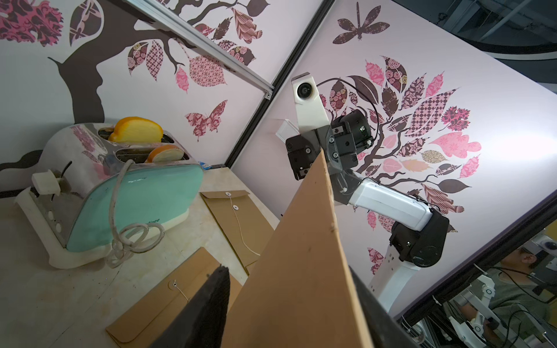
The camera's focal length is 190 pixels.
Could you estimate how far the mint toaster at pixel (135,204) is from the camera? Somewhere near 36.4 centimetres.
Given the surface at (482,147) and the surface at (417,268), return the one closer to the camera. The surface at (417,268) is closer to the camera.
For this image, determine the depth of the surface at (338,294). Its depth is about 6.4 centimetres.
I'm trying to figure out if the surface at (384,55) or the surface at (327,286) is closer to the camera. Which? That's the surface at (327,286).
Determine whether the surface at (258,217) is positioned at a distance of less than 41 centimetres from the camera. no
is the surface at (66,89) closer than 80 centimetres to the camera yes
